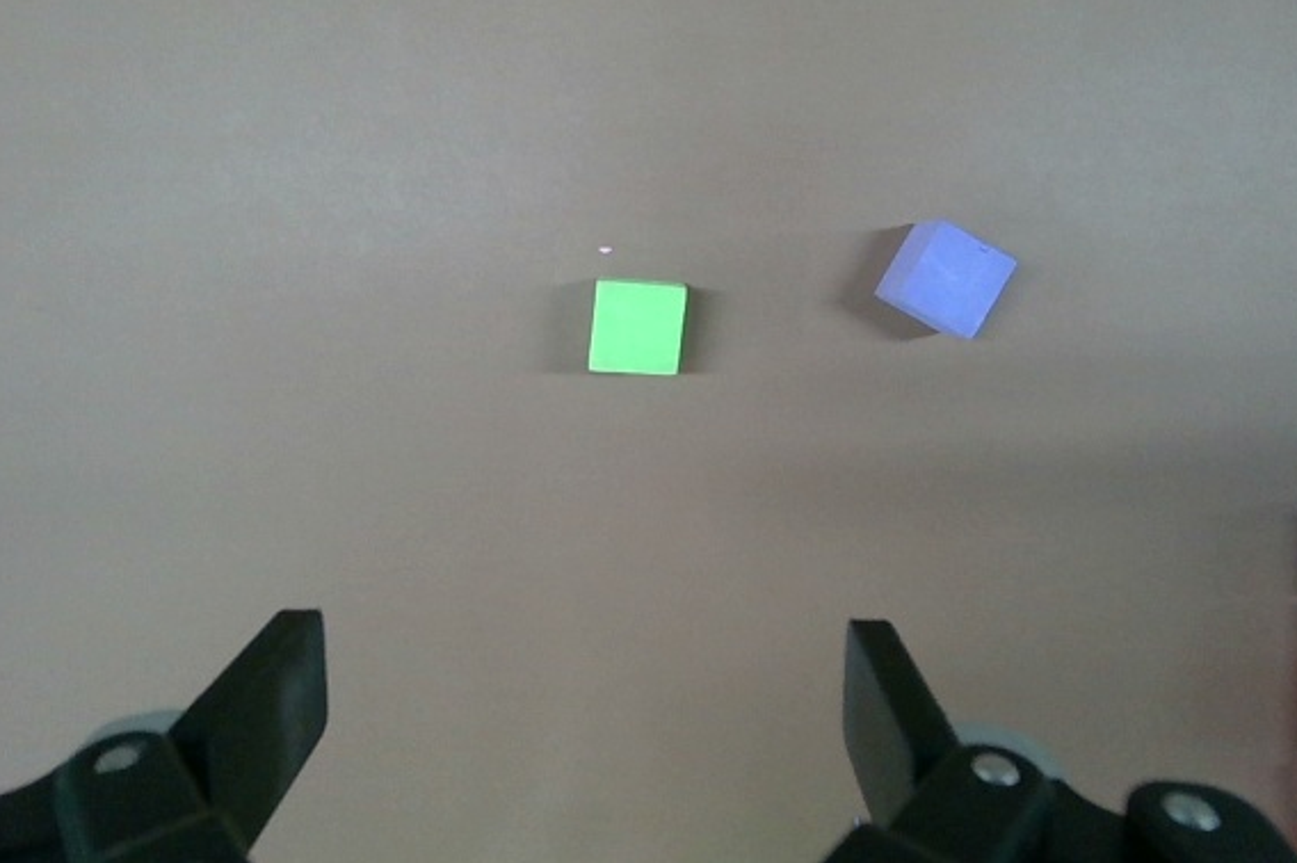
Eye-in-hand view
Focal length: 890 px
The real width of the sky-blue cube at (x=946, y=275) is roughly 7 centimetres.
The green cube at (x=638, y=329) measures 6 centimetres across.
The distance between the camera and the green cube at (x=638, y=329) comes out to 59 centimetres.
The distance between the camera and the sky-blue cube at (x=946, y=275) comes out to 58 centimetres.
